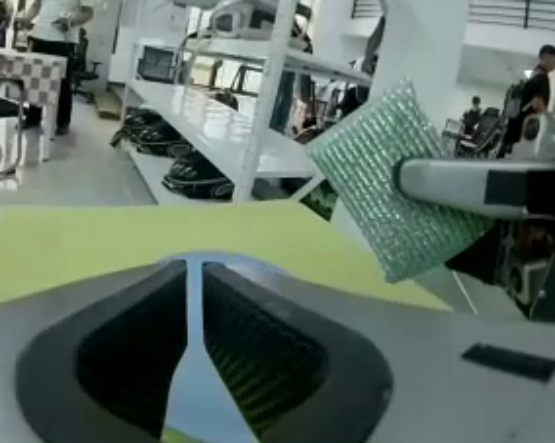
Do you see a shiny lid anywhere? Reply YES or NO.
NO
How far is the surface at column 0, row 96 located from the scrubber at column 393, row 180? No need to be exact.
about 238 centimeters
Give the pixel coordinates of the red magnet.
not in this picture
